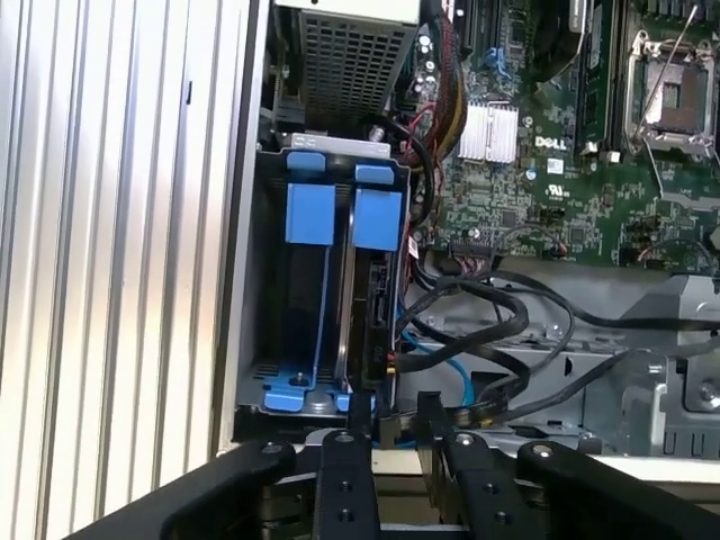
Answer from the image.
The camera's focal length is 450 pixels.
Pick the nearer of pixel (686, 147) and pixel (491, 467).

pixel (491, 467)

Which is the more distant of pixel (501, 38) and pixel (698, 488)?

pixel (501, 38)

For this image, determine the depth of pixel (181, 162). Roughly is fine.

34 cm

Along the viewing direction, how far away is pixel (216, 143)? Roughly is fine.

35 cm

